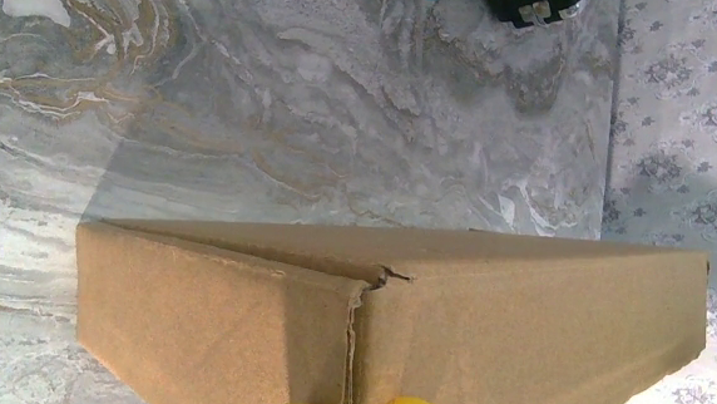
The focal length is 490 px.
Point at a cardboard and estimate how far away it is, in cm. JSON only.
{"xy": [528, 335], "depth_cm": 12.6}
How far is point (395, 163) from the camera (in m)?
0.323
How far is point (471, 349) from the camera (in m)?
0.109
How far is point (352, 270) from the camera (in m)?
0.092
